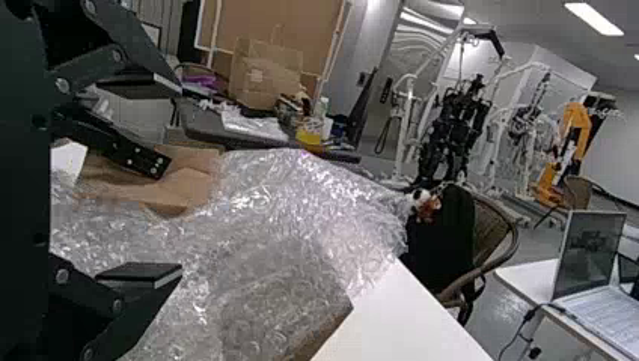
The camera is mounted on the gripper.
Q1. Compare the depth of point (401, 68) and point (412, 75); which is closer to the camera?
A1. Point (412, 75)

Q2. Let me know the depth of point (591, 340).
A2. 0.71m

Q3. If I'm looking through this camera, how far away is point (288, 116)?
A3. 1.59m

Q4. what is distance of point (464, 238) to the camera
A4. 1.17m

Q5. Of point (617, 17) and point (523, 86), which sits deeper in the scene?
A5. Point (523, 86)

